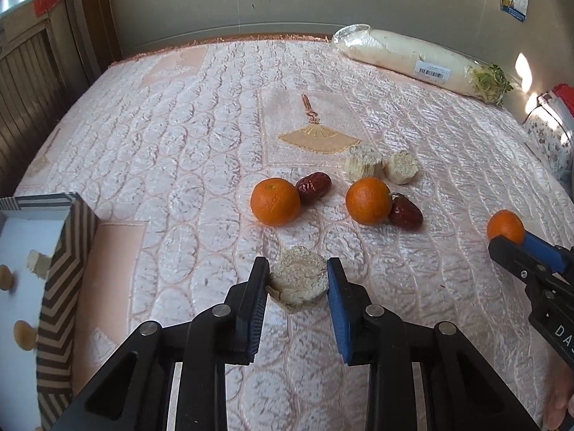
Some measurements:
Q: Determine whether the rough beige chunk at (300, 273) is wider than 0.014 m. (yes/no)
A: yes
